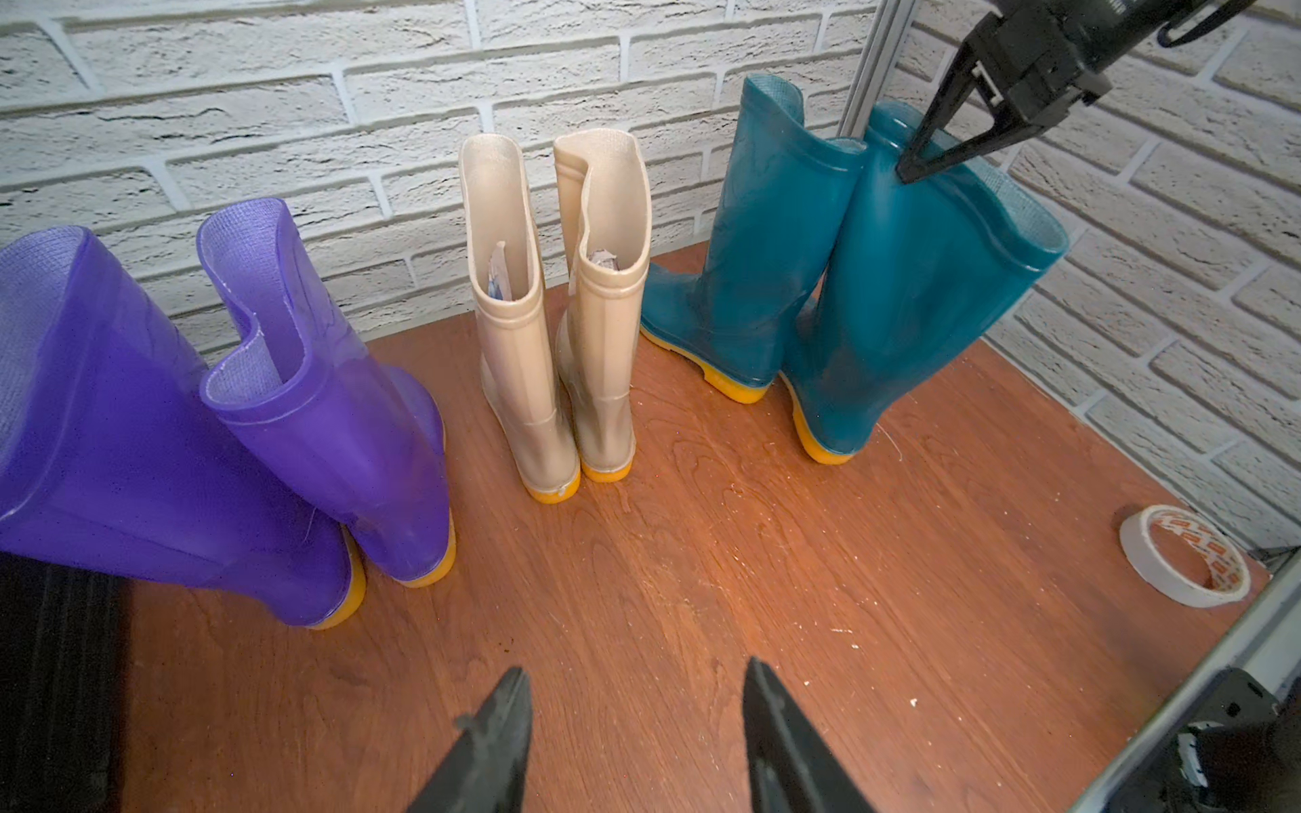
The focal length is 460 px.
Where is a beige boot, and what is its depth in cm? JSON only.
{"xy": [517, 370], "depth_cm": 28.4}
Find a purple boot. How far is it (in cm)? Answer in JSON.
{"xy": [336, 419], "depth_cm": 22.4}
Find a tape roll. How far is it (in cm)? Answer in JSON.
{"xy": [1154, 563], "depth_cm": 44.4}
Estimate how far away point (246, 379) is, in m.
0.207
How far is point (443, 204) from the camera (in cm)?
55.2
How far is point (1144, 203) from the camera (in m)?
0.500
